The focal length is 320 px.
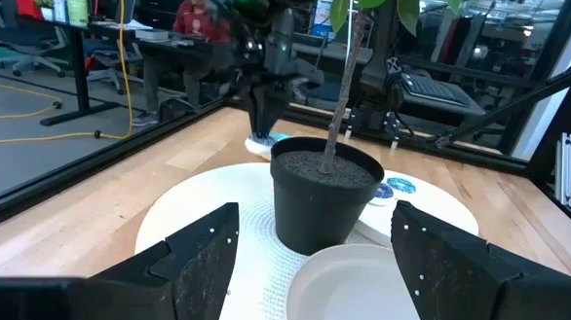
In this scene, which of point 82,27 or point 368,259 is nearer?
point 368,259

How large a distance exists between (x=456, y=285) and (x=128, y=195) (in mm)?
394

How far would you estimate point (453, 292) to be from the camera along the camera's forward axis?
7.4cm

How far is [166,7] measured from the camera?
270.3cm

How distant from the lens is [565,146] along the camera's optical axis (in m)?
0.624

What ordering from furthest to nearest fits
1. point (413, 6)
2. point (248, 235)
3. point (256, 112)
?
point (256, 112) → point (248, 235) → point (413, 6)

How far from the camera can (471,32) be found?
317.5cm

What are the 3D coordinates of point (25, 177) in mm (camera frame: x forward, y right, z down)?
(1760, -1455, 98)

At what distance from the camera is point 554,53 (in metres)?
3.046

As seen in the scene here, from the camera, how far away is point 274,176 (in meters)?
0.318

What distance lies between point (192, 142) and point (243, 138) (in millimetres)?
100

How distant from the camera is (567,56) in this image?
9.507 feet

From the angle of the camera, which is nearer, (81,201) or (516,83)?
(81,201)

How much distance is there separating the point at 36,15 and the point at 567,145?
115.95 inches

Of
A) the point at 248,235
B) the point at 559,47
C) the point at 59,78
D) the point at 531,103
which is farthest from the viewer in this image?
the point at 59,78

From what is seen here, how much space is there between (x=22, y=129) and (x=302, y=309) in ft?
9.079

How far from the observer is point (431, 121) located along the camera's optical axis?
86.8 cm

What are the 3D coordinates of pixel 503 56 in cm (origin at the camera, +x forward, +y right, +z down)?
(318.3, 222.7, -105.7)

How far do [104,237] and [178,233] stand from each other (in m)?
0.294

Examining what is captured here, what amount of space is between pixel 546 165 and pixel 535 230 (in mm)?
265

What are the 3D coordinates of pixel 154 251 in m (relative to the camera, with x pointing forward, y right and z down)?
(0.067, -0.028, 0.020)

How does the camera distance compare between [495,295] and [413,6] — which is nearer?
[495,295]

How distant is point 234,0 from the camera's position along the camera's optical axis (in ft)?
1.326
